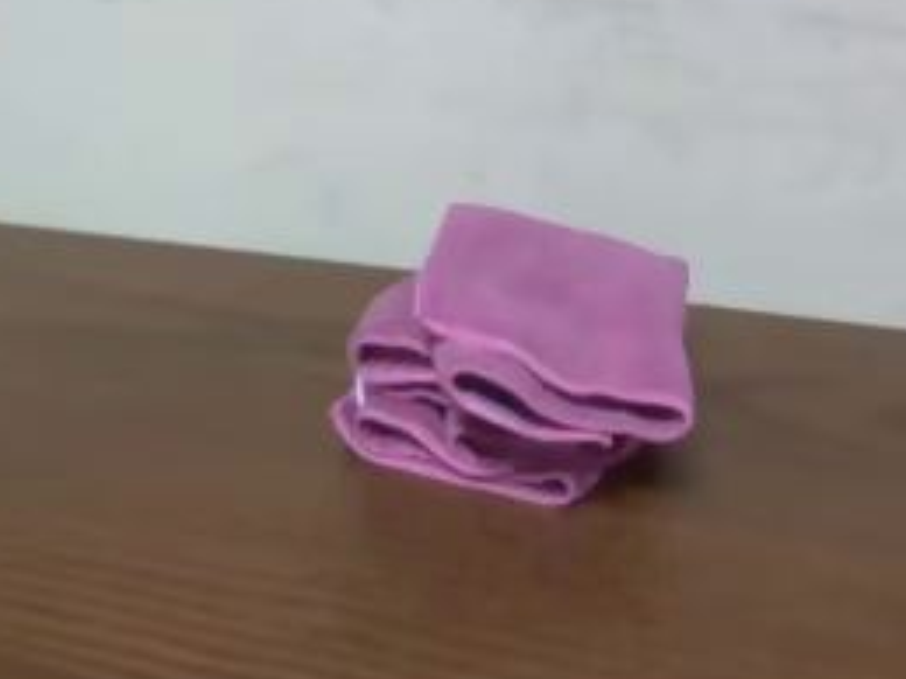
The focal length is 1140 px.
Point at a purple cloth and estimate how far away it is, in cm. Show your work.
Position in the image: (515, 348)
Endpoints: (363, 318), (689, 400)
Size in pixels = √((689 − 363)² + (400 − 318)²) = 336 px
Real size ≈ 13.3 cm
Distance from the camera = focal length × real size / size in pixels = 1140 × 13.3 / 336 = 45.1 cm
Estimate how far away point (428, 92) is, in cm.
63.5
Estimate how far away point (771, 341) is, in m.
0.579
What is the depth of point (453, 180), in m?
0.654
